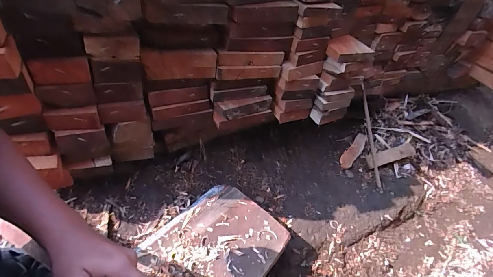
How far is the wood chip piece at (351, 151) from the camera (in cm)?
126.7
